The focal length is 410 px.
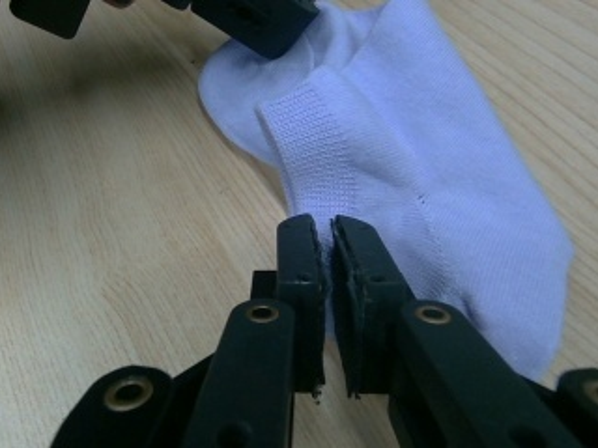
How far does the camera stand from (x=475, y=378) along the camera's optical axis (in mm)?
54

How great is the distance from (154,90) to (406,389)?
0.454 feet

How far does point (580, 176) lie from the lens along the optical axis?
120 mm

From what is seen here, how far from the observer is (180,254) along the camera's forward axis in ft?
0.399

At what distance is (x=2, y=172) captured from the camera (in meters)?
0.144

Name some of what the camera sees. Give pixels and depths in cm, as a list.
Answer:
- ribbed cuff (313, 157): 9.7 cm

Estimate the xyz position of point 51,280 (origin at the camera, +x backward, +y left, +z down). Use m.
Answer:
(-0.122, 0.076, 0.018)

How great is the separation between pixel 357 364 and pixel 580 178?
0.093 metres

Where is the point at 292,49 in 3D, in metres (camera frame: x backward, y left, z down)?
(-0.144, 0.002, -0.062)

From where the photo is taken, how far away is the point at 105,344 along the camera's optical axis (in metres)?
0.112

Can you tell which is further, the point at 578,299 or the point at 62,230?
the point at 62,230

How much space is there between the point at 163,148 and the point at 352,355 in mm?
100

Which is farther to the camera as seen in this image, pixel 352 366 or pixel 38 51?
pixel 38 51

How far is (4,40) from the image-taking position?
0.592 ft

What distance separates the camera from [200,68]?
15.7cm

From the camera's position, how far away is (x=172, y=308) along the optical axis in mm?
114

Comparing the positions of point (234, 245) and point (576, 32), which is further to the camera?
point (576, 32)

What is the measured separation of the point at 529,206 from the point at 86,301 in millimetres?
121
